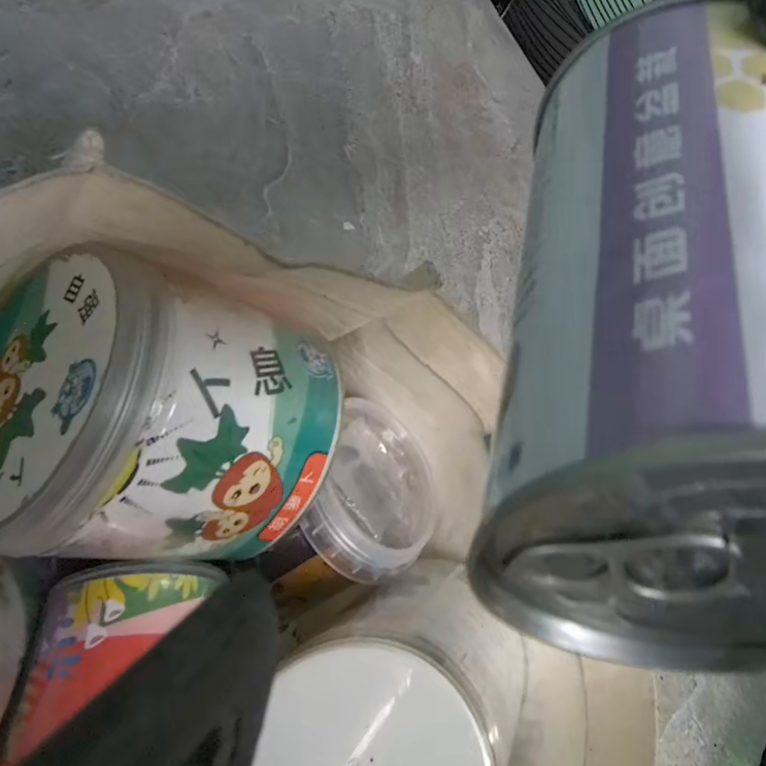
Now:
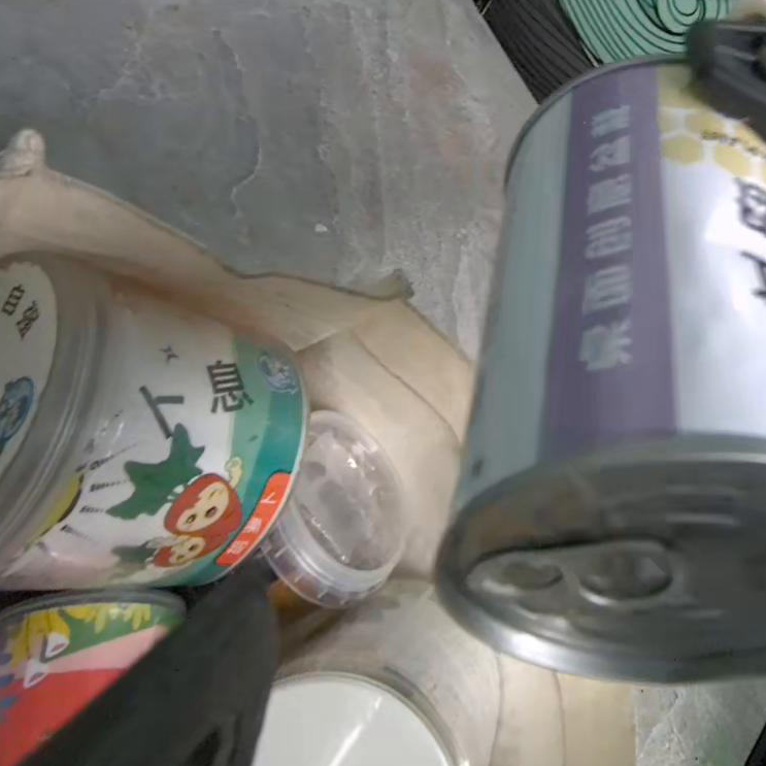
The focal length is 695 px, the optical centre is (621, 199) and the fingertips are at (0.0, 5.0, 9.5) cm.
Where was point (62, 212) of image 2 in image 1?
[120, 206]
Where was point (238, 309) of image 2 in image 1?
[278, 299]
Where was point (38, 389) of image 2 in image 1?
[100, 370]
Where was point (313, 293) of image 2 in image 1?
[348, 284]
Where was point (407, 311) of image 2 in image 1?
[435, 302]
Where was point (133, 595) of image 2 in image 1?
[181, 567]
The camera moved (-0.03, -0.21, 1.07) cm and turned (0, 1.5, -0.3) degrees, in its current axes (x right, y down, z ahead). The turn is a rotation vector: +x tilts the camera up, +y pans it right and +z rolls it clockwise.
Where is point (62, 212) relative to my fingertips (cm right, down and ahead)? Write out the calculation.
In image 1: (120, 206)
Lens distortion: small
Without the rotation = (120, 206) rotated by (0, -1.5, 0.3) degrees = (92, 203)
Parallax in x = 92 - 62 = 30 px
Pixels from centre = 92 - 621 = -529 px
Depth = (focal length * move right - pixels from centre * move ahead) / parallax = (695 * (-0.03) - (-529) * 1.07) / 30 = (-20.85 - (-566.03)) / 30 = 545.18 / 30 = 18.2 cm
Right of the camera = (x - centre x) * depth / focal length = (62 - 621) * 18.2 / 695 = -14.6 cm
Down from the camera = (y - centre y) * depth / focal length = (212 - 199) * 18.2 / 695 = 0.3 cm
From the fingertips = (right, down, depth) - fingertips = (-14.6, 0.3, 18.2) - (0.0, 5.0, 9.5) = (-14.6, -4.7, 8.7) cm
If I closed now, would that point be between the fingertips? no
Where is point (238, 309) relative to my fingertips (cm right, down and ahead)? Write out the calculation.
In image 1: (278, 299)
Lens distortion: small
Without the rotation = (278, 299) rotated by (0, -1.5, 0.3) degrees = (255, 298)
Parallax in x = 255 - 238 = 17 px
Pixels from centre = 255 - 621 = -366 px
Depth = (focal length * move right - pixels from centre * move ahead) / parallax = (695 * (-0.03) - (-366) * 1.07) / 17 = (-20.85 - (-391.62)) / 17 = 370.77 / 17 = 21.8 cm
Right of the camera: about -12.0 cm
Down from the camera: about 3.2 cm
From the fingertips = (right, down, depth) - fingertips = (-12.0, 3.2, 21.8) - (0.0, 5.0, 9.5) = (-12.0, -1.8, 12.3) cm
If I closed now, would that point be between the fingertips? no
